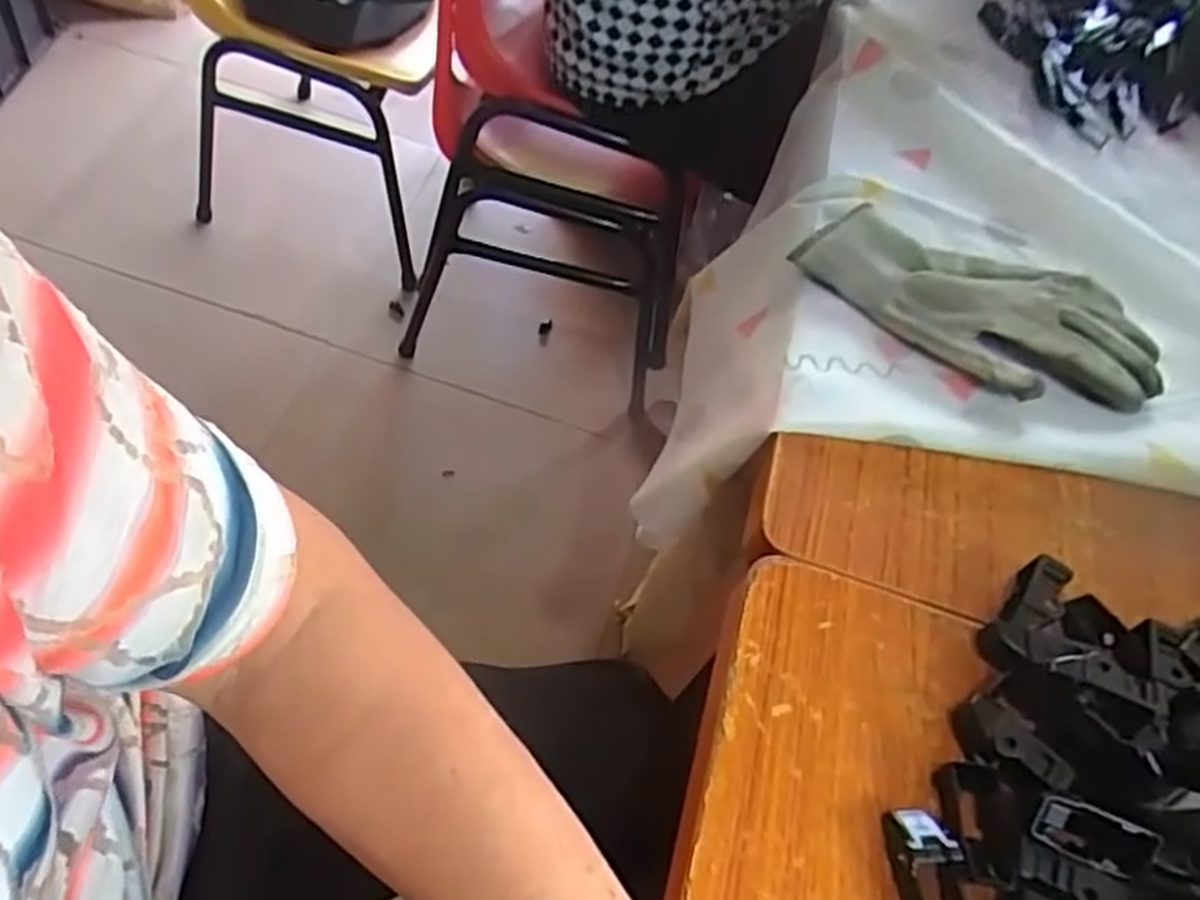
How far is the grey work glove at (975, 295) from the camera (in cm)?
52.9
